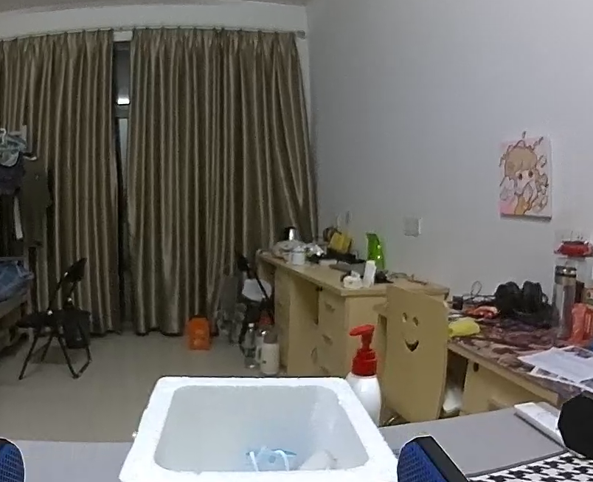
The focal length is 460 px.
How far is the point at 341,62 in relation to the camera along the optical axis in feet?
11.187

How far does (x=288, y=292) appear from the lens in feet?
9.472

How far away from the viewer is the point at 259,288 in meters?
3.350

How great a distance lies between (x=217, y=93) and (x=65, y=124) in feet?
4.452

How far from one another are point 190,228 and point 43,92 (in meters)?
1.821

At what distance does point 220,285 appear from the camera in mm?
3761

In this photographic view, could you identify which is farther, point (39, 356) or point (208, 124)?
point (208, 124)

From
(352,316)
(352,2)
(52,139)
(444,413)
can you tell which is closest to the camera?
(444,413)

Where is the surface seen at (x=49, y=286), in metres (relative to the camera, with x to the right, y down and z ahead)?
(-2.103, 0.345, 3.465)

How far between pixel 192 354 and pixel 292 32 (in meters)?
3.061

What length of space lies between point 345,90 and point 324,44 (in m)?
0.661

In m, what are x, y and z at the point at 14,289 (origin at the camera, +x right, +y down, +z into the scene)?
(-2.107, 0.319, 2.935)

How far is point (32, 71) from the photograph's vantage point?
10.988ft

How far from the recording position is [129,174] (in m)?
3.686

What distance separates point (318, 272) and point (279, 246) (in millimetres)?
1012

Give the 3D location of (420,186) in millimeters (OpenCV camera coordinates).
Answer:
(686, -308, 2427)

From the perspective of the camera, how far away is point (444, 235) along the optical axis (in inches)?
86.96

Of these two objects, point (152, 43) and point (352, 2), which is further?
point (152, 43)

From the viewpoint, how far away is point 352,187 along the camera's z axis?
3.334m

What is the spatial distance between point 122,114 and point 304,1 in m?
2.053

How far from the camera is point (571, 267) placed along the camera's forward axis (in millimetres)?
1236

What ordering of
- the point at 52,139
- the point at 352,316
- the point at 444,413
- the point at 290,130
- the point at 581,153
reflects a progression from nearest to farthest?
the point at 444,413 → the point at 581,153 → the point at 352,316 → the point at 52,139 → the point at 290,130

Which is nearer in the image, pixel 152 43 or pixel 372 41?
pixel 372 41
